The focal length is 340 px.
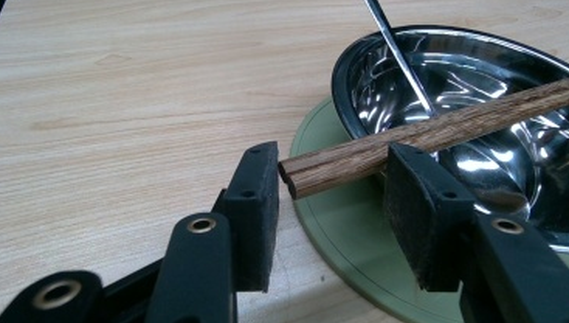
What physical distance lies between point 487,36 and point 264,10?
17.9cm

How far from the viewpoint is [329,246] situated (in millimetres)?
143

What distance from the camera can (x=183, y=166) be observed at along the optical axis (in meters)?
0.170

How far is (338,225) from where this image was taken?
0.149 meters

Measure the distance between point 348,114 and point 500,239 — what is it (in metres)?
0.073

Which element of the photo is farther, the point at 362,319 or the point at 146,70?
the point at 146,70

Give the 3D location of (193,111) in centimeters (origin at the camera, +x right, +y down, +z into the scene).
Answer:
(-5.3, -2.9, 19.6)

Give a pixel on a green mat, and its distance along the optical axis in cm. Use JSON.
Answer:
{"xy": [343, 230], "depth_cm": 14.8}

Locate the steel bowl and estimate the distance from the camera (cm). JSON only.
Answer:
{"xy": [504, 138], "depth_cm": 16.5}

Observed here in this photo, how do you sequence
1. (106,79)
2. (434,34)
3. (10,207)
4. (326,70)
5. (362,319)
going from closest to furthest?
(362,319)
(10,207)
(434,34)
(106,79)
(326,70)

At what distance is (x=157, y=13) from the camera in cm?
26.6

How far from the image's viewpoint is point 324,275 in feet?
0.453

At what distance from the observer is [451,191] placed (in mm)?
71

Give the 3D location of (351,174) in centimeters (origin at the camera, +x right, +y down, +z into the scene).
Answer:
(1.9, 0.4, 9.5)

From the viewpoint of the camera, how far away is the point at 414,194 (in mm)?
79

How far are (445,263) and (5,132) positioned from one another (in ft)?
0.685

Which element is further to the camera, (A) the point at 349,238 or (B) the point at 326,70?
(B) the point at 326,70

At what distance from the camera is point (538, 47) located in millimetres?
280

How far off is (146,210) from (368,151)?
0.105 metres

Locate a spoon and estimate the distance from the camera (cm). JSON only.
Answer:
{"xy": [389, 36], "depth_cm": 16.7}

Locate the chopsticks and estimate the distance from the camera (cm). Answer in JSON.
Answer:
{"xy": [453, 126], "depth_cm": 11.0}
